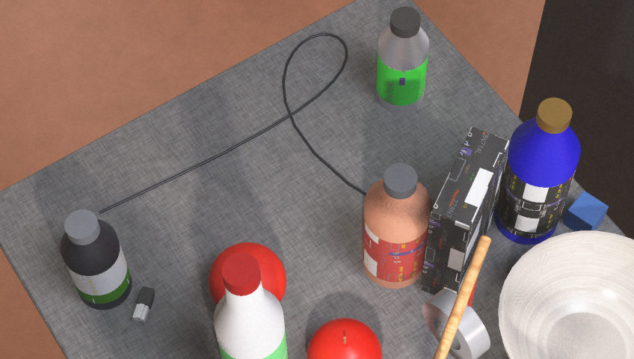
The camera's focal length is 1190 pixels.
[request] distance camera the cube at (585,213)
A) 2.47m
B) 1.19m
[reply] B
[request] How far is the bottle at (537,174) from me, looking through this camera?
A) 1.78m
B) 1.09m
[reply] B
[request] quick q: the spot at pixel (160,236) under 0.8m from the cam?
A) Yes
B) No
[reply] B
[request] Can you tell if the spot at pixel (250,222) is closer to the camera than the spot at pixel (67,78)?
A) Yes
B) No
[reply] A
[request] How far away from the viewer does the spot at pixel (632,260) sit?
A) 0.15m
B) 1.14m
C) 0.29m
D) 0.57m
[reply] B
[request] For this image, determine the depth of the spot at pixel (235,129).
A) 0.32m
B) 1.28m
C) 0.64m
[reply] B
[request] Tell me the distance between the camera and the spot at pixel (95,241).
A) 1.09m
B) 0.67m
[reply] A
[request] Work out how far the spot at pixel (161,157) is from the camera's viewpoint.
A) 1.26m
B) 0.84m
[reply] A
